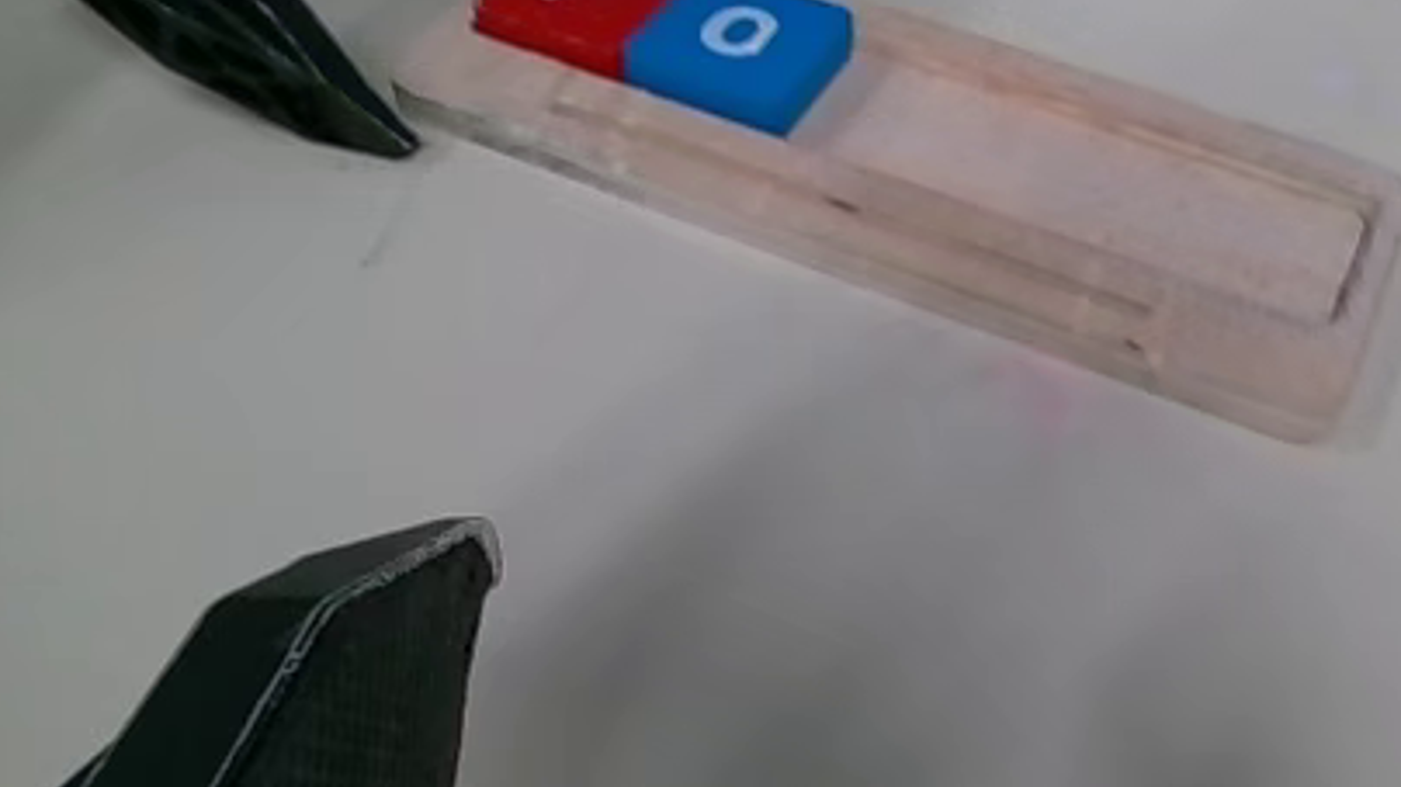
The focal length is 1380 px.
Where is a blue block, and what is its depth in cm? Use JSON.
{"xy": [740, 46], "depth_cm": 23.9}
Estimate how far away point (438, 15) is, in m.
0.264
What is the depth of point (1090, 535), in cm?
20.5
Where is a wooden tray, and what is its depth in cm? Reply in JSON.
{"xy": [1194, 254], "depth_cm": 22.7}
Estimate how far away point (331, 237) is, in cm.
23.1
